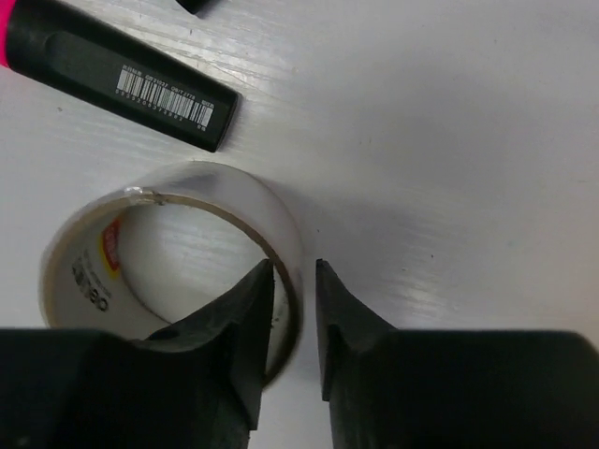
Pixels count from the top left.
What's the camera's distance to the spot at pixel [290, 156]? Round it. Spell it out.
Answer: fifteen centimetres
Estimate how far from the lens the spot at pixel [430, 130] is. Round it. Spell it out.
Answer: fourteen centimetres
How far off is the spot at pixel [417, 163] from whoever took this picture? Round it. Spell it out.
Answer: fifteen centimetres
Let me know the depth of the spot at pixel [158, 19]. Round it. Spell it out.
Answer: thirteen centimetres
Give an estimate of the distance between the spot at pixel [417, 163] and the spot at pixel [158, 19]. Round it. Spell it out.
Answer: eleven centimetres
